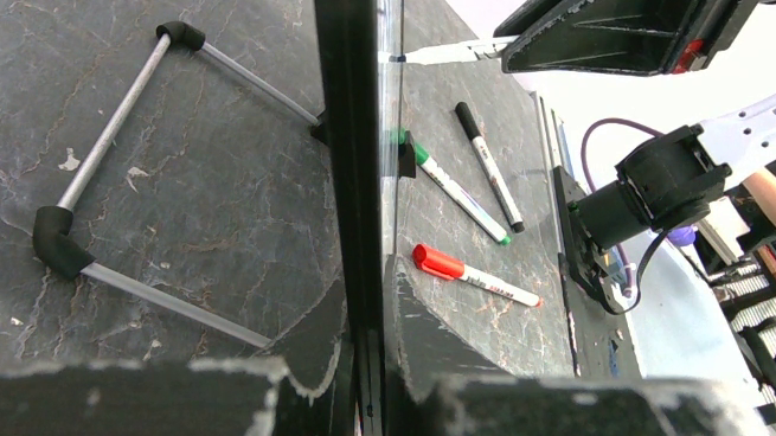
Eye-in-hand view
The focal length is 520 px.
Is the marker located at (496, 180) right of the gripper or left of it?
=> That's right.
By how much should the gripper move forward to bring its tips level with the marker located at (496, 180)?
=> 0.236 m more.
